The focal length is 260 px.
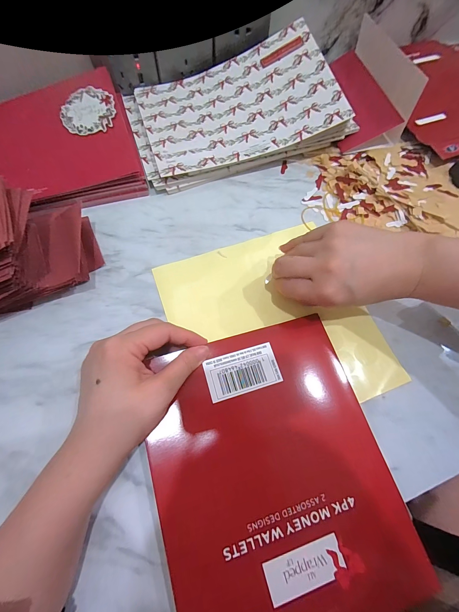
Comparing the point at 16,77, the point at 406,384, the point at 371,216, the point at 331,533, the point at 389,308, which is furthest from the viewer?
the point at 16,77

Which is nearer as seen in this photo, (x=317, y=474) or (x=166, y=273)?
(x=317, y=474)

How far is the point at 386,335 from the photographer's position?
29.1 cm

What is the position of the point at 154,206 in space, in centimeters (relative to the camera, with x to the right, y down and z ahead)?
(-9.7, -12.8, 34.1)

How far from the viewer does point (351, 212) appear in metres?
0.351

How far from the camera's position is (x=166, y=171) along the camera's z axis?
332 mm

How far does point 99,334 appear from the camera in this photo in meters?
0.278

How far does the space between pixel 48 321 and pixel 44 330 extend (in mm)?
10

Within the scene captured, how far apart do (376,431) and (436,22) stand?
695mm

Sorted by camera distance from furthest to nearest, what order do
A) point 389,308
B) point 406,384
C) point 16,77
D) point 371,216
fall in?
1. point 16,77
2. point 371,216
3. point 389,308
4. point 406,384

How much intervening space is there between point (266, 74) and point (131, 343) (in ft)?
1.359

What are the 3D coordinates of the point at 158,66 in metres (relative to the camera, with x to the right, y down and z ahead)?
(-0.104, -0.348, 0.385)

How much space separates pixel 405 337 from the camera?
291mm

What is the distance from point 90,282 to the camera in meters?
0.299

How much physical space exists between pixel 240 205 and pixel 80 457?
12.32 inches

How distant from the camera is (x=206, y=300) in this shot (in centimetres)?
29.5

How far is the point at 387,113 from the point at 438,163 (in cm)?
10.7

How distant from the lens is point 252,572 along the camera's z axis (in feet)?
0.656

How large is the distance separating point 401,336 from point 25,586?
364 mm

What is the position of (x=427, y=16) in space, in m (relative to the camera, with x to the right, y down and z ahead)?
(0.340, -0.498, 0.455)

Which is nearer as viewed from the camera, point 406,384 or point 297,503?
point 297,503

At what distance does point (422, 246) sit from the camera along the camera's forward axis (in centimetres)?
22.3

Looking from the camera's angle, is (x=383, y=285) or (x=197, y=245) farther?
(x=197, y=245)
